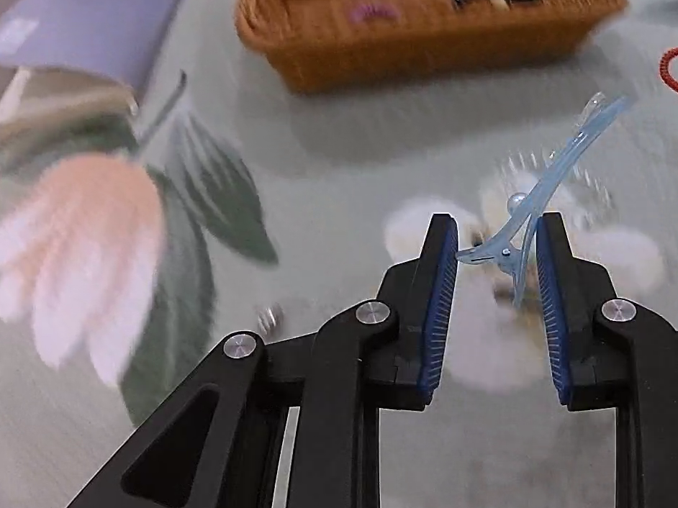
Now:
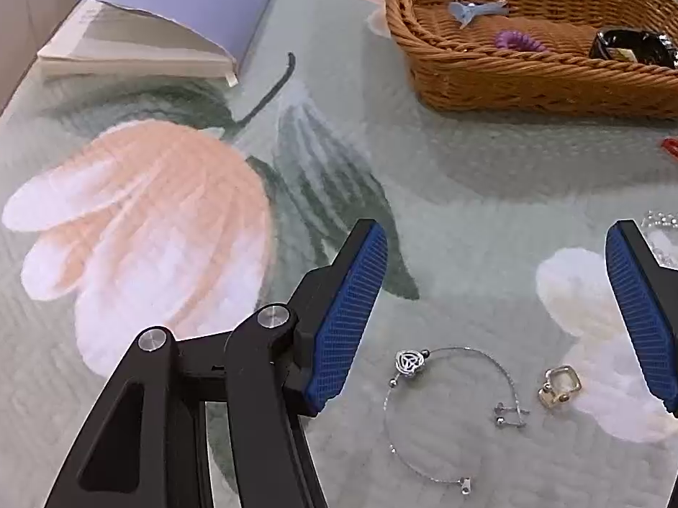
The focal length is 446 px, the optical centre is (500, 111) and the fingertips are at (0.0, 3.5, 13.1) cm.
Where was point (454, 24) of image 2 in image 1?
[325, 11]
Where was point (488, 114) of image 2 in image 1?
[350, 87]
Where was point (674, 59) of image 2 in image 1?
out of view
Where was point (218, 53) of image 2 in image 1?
[118, 86]
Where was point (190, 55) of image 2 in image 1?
[98, 93]
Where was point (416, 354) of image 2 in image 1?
[268, 313]
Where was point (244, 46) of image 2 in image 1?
[141, 74]
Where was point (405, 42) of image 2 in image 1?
[250, 41]
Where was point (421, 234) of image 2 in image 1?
[281, 208]
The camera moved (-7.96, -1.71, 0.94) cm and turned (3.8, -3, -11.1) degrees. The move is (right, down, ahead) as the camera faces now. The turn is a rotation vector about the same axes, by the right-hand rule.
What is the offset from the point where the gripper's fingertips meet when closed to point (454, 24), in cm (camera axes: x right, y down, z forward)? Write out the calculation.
Same point in image 1: (325, 11)
Lens distortion: too large to triangulate
Depth ≈ 36.2 cm
Right of the camera ≈ -3.8 cm
Down from the camera ≈ -7.2 cm
From the fingertips = (right, down, depth) − fingertips = (-3.8, -7.2, 36.2) − (0.0, 3.5, 13.1) = (-3.8, -10.7, 23.1) cm
Between the fingers? no
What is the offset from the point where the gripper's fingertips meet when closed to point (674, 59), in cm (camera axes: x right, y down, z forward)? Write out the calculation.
Same point in image 1: out of view, so can't triangulate
Depth ≈ 33.9 cm
Right of the camera ≈ 14.1 cm
Down from the camera ≈ -4.2 cm
From the fingertips = (right, down, depth) − fingertips = (14.1, -4.2, 33.9) − (0.0, 3.5, 13.1) = (14.1, -7.7, 20.8) cm
Between the fingers? no
